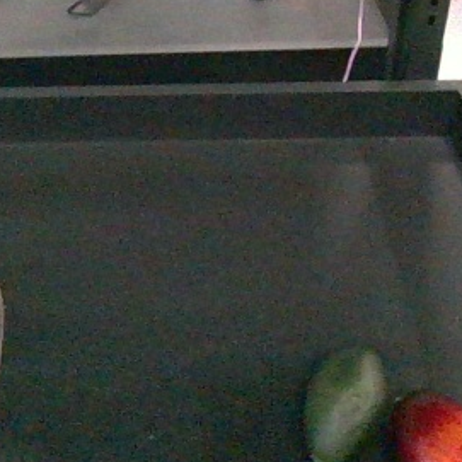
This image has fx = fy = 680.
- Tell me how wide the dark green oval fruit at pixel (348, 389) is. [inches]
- 2.4 in
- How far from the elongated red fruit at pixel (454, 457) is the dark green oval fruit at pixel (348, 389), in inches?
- 3.4 in
